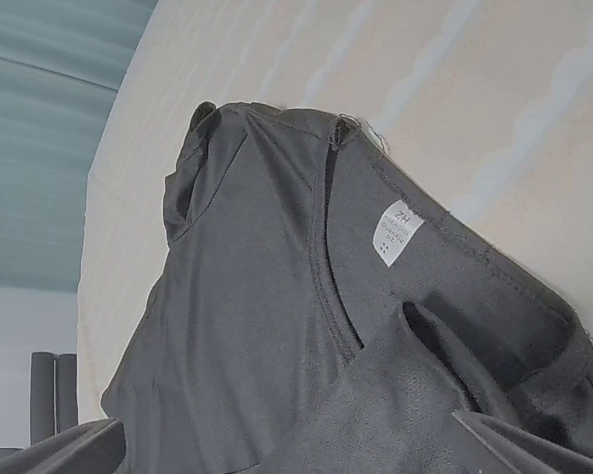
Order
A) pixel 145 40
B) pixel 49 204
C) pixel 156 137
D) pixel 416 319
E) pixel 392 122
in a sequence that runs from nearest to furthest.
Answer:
pixel 416 319, pixel 392 122, pixel 156 137, pixel 145 40, pixel 49 204

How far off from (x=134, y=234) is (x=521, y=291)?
0.571m

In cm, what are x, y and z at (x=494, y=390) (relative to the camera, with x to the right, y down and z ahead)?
(7.7, 5.8, 12.0)

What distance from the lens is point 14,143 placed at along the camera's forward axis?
1421 millimetres

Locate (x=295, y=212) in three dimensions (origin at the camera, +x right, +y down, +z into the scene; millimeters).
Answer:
(-1, -17, 244)

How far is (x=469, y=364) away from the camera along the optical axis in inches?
5.17

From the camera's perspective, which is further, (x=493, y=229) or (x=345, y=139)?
(x=345, y=139)

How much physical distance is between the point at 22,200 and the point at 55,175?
28.4 cm

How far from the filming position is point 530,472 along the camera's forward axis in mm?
55

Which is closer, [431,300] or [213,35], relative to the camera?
[431,300]

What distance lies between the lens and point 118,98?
3.847 ft

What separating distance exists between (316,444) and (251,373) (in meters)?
0.084

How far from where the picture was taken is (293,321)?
0.742 ft

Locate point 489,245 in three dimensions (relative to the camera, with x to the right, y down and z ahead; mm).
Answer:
(83, 3, 142)

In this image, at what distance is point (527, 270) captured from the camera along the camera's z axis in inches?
5.10

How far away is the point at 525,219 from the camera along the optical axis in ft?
0.438

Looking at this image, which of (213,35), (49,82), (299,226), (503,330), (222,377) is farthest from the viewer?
(49,82)

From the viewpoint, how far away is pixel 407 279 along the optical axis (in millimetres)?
169

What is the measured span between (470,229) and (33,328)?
274.2 centimetres

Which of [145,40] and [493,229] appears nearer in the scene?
[493,229]

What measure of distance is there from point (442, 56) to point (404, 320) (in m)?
0.141

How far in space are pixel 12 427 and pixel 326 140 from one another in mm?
2524

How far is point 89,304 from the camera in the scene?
0.848m
